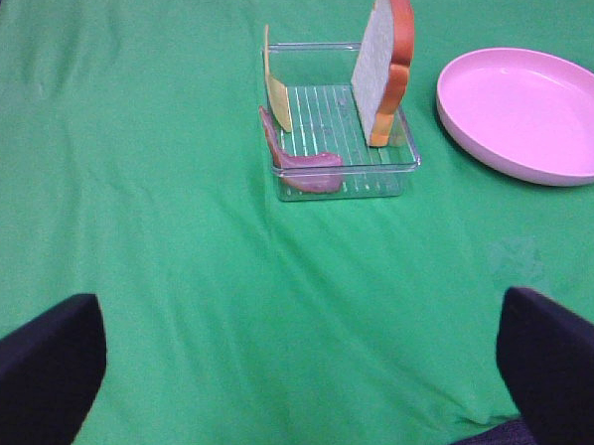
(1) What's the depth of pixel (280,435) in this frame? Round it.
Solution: ~34 cm
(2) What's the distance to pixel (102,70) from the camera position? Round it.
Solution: ~56 cm
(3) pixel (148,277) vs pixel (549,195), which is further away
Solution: pixel (549,195)
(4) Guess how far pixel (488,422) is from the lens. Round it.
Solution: ~35 cm
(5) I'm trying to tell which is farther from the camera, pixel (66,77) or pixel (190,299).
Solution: pixel (66,77)
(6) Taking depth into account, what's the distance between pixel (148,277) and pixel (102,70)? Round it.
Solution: ~29 cm
